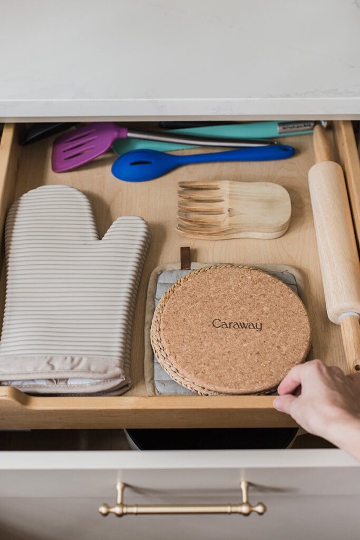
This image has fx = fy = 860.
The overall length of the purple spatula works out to 0.33m.
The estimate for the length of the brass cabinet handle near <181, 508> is 0.19m.
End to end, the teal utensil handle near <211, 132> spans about 0.30m.
